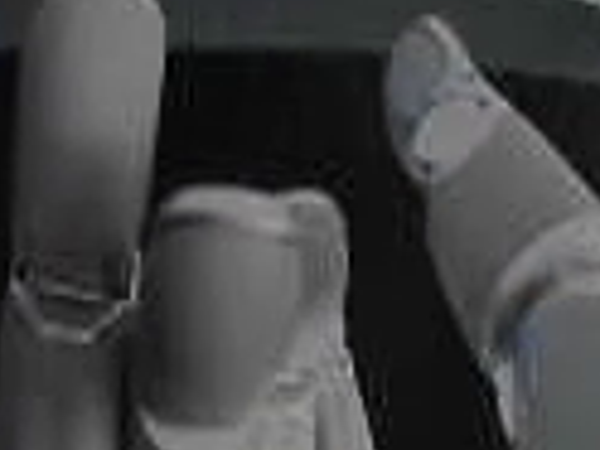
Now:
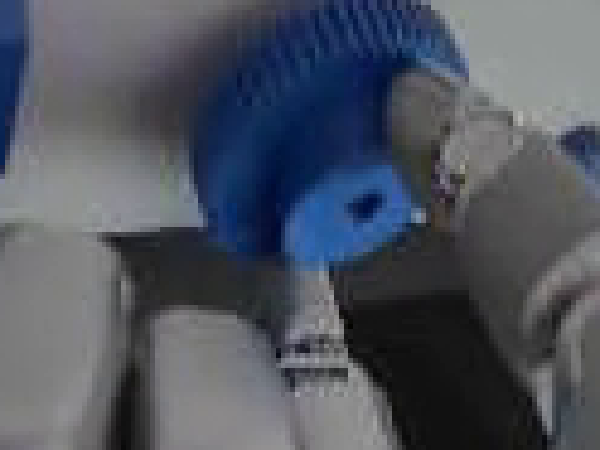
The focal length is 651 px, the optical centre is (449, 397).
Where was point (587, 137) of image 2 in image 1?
out of view
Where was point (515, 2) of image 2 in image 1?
out of view
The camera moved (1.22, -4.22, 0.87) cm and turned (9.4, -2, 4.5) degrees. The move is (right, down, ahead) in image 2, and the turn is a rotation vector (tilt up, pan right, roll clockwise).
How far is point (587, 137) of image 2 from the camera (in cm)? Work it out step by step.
Same point in image 1: out of view, so can't triangulate
Estimated depth ≈ 21.1 cm
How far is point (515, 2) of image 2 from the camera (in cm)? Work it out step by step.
Same point in image 1: out of view, so can't triangulate
Estimated depth ≈ 14.7 cm
